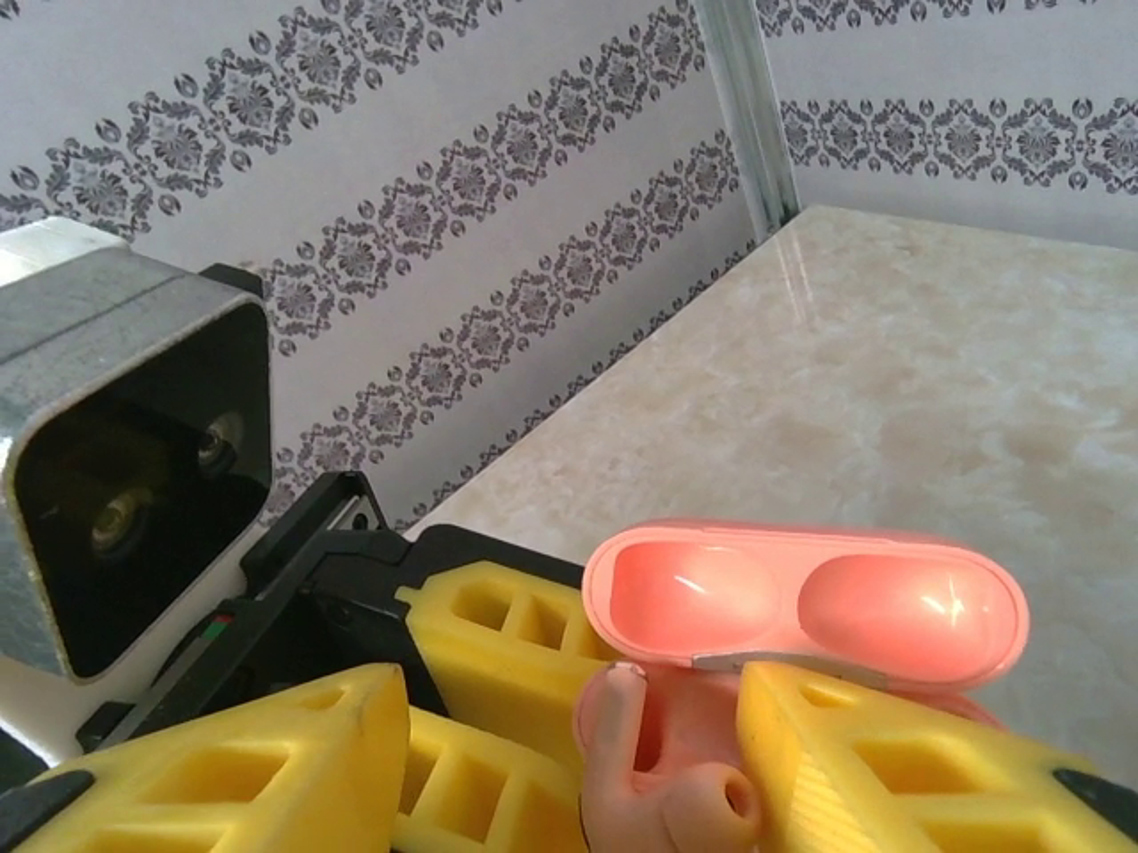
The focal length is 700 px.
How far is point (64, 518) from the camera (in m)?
0.07
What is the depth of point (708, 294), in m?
0.70
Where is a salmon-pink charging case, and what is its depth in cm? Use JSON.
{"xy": [891, 612], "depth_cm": 9.8}
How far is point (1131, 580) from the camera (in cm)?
35.2
